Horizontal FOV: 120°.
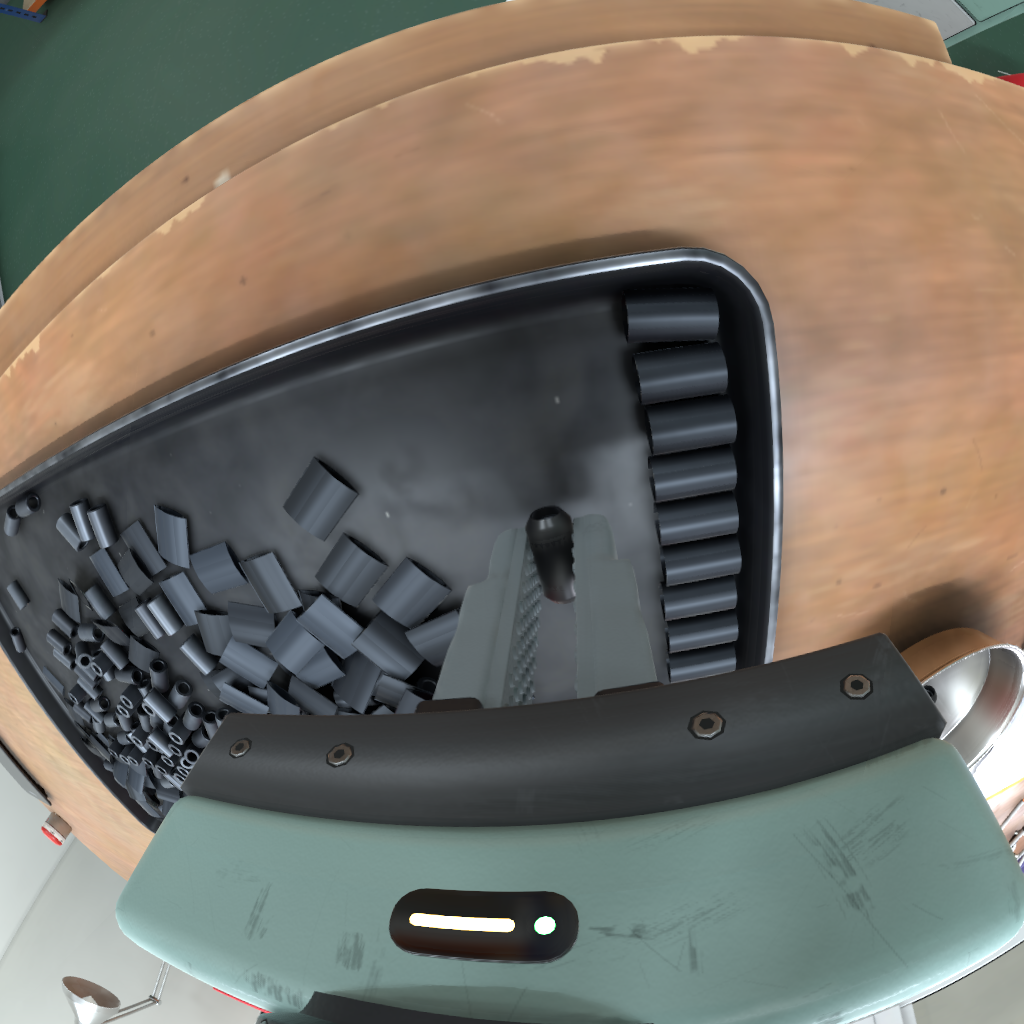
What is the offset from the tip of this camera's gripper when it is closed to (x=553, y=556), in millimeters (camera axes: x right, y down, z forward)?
(-2, 1, -14)

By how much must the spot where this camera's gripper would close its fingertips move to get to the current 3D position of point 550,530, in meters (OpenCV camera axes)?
(-0.003, -0.007, -0.017)

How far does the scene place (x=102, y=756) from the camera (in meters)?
0.328

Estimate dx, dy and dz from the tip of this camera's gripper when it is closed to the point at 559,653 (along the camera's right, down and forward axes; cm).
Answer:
(0.7, 5.1, 5.8)

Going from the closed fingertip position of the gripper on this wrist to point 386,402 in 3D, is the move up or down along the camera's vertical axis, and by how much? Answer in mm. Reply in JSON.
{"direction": "up", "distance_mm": 51}

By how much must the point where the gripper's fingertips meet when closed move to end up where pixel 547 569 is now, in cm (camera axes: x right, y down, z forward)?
(-0.4, 0.5, -1.1)

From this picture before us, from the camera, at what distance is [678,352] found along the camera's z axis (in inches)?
5.67

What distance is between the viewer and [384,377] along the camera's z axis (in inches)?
6.54

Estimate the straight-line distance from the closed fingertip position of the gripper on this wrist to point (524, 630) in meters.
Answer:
0.042

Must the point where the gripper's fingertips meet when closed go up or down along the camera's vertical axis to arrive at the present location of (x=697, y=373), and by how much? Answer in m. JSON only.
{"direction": "up", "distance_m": 0.055}

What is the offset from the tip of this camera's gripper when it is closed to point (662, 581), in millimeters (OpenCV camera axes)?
(45, 16, 34)

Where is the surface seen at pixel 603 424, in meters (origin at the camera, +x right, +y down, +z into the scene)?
(0.032, -0.030, 0.166)

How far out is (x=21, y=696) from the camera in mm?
350

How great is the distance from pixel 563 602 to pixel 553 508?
0.094ft

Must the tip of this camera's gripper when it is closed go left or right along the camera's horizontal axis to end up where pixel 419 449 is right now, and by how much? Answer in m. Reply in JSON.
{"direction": "left", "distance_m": 0.048}

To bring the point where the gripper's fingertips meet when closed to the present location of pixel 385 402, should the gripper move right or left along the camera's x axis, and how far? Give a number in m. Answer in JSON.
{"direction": "left", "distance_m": 0.060}

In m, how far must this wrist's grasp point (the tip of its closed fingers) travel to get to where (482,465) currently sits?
0.045

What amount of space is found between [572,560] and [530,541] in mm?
13

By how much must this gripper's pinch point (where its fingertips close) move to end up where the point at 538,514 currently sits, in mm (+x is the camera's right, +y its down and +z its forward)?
(-6, -11, -7)
